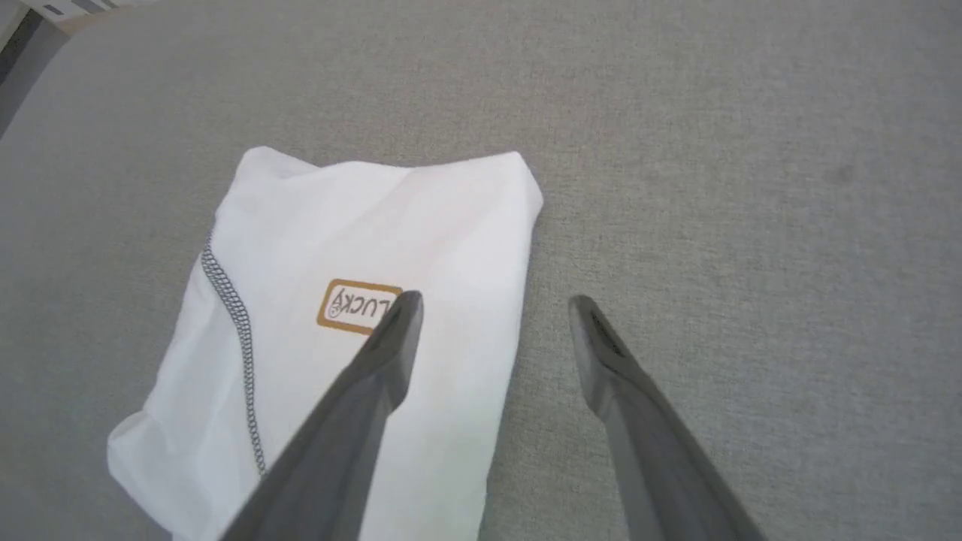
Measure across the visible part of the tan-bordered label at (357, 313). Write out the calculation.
Physical size ~ 2.2 cm
Edges: (354, 331), (364, 283)
Size in the image = sqrt((364 - 354)**2 + (331 - 283)**2) = 49 px
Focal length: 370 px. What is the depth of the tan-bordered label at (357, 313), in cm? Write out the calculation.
Depth = focal length * physical size / size in the image = 370 * 2.2 / 49 = 16.6 cm
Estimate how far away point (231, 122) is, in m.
0.263
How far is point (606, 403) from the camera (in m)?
0.080
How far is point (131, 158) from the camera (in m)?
0.284
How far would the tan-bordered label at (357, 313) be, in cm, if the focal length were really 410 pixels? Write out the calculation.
Depth = focal length * physical size / size in the image = 410 * 2.2 / 49 = 18.4 cm
